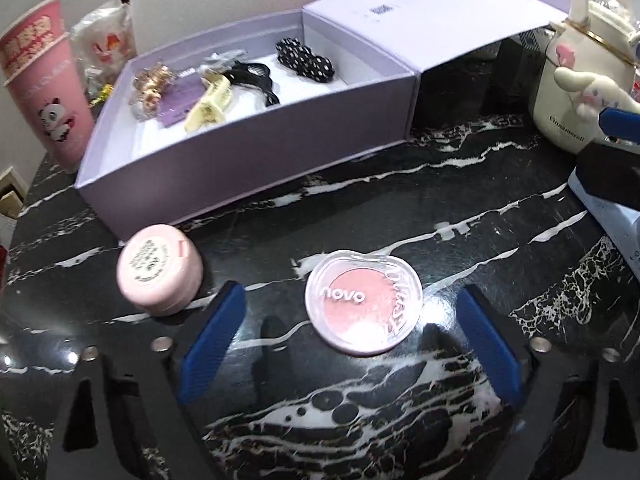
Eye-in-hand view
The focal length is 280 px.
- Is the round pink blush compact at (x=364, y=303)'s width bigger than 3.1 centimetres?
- Yes
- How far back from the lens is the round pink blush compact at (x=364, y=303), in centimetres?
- 12.5 centimetres
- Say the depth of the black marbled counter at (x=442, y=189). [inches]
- 7.2 inches
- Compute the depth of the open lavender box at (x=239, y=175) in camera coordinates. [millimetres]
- 160 millimetres
